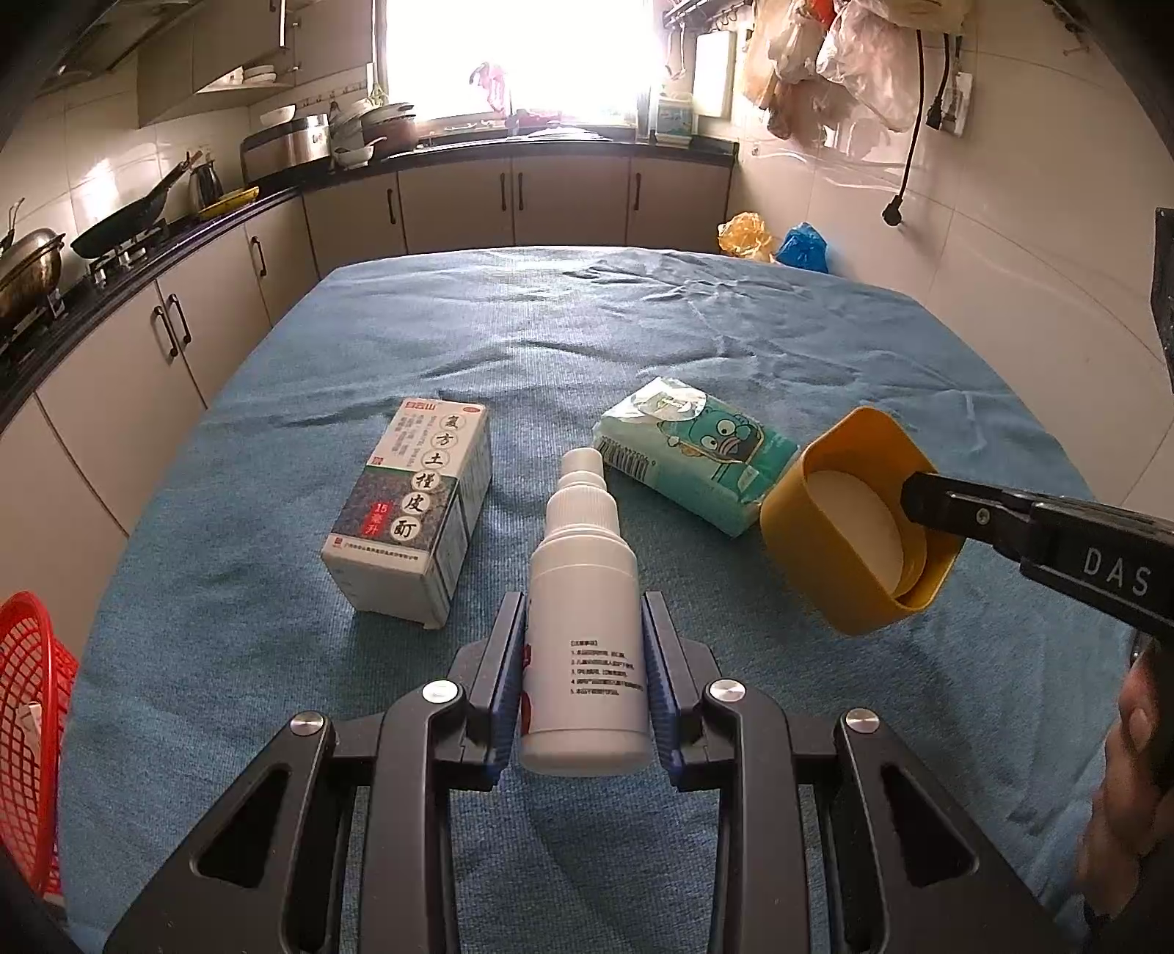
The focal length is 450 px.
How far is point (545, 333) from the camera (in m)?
0.28
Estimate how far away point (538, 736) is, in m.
0.08
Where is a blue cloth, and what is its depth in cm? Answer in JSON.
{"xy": [221, 630], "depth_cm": 12.7}
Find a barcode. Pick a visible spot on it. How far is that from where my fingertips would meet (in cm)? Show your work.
Where the fingertips would meet: at (583, 605), depth ~ 13.1 cm
Barcode: at (617, 455), depth ~ 18.6 cm
Forward = object depth - fingertip depth = 18.6 - 13.1 = 5.5 cm
Right of the fingertips ~ 1.4 cm
Down from the fingertips ~ -4.8 cm
Distance = sqrt(forward**2 + right**2 + down**2) = sqrt(5.5**2 + 1.4**2 + (-4.8)**2) = 7.4 cm
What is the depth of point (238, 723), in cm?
10.4
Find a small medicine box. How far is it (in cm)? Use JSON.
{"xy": [393, 551], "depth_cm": 11.9}
